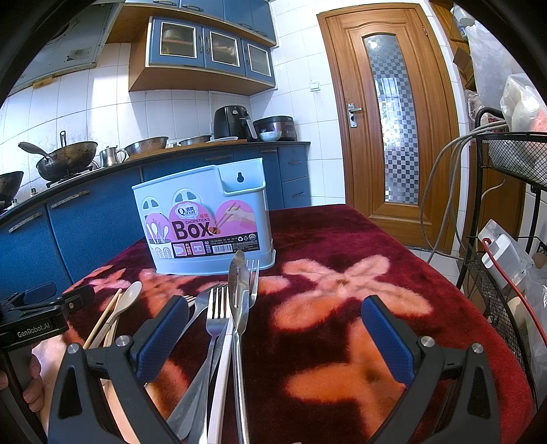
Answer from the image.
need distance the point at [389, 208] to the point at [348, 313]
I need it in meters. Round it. 1.43 meters
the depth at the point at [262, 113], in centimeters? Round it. 163 centimeters
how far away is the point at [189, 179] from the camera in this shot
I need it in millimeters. 234 millimeters
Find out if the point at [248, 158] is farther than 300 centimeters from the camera no
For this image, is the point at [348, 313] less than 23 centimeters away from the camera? yes
